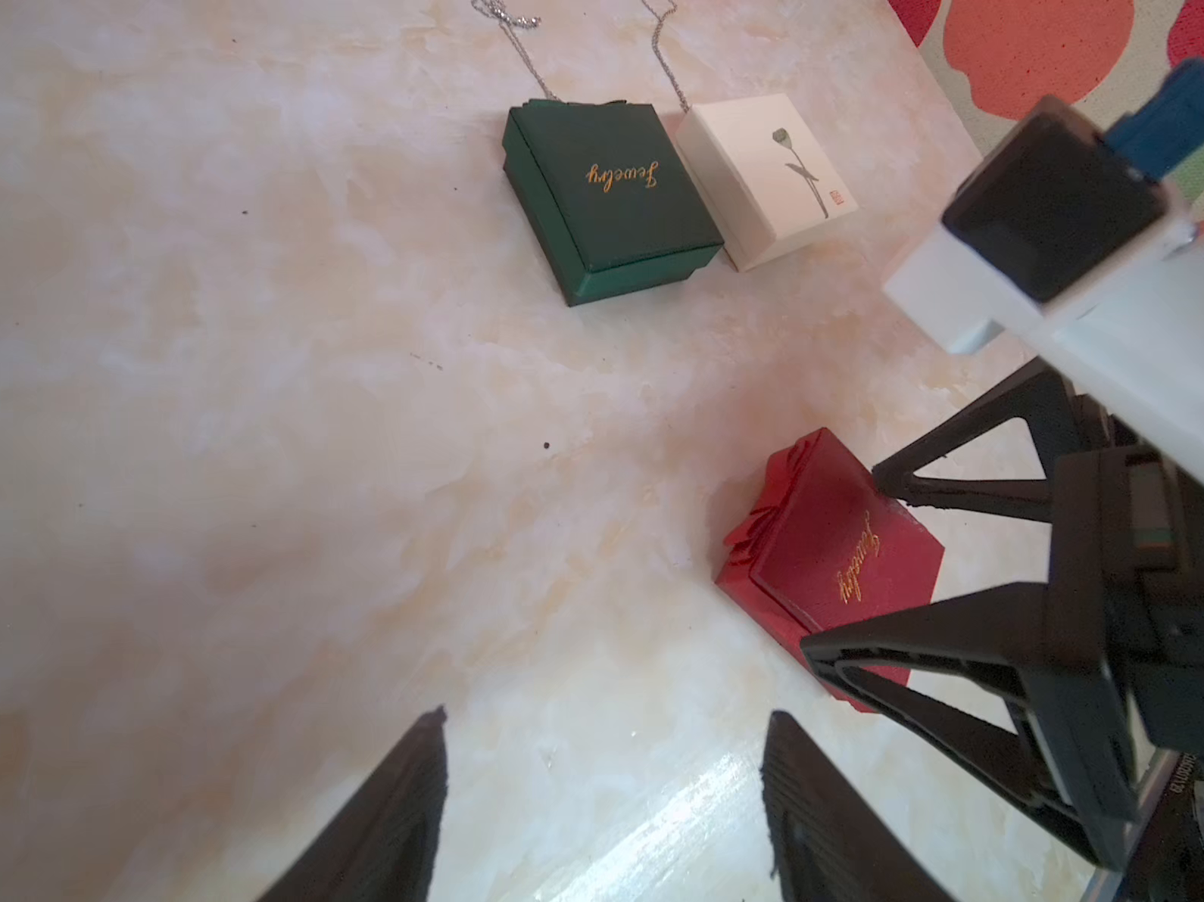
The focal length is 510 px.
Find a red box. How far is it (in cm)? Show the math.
Position in the image: (834, 551)
Edge pixels: (755, 621), (884, 495)
Span in the image = √((884 - 755)² + (621 - 495)²) = 180 px
True span ≈ 8.1 cm
Distance from the camera = focal length · true span / span in the image = 510 · 8.1 / 180 = 22.9 cm
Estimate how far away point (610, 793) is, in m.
0.19
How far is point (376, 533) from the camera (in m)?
0.19
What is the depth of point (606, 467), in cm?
23.1
